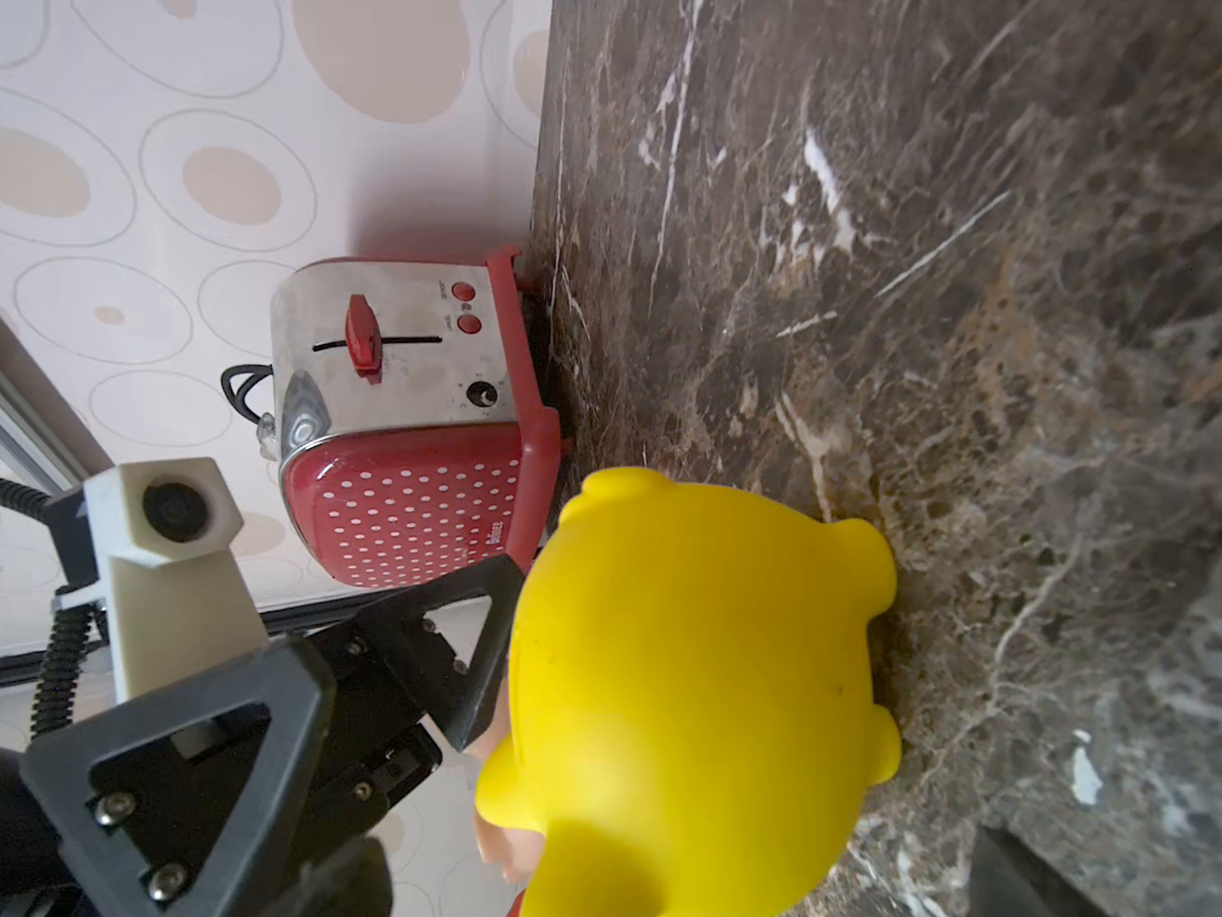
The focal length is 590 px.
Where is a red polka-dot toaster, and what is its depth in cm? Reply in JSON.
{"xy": [413, 428], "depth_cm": 39.0}
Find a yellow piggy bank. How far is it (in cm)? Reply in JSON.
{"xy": [696, 748], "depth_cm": 12.8}
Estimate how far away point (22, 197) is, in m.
0.401
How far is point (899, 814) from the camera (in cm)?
17.7
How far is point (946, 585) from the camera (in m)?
0.150
